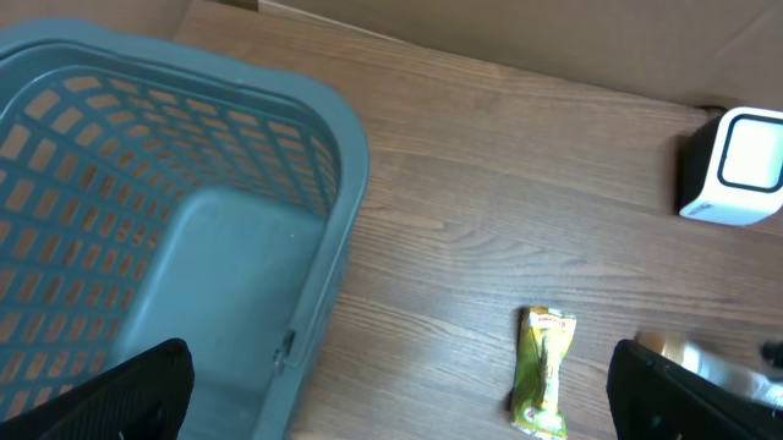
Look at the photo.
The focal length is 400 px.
The gap between the jaw tips and the grey basket at (184, 153) is about 410 millimetres.
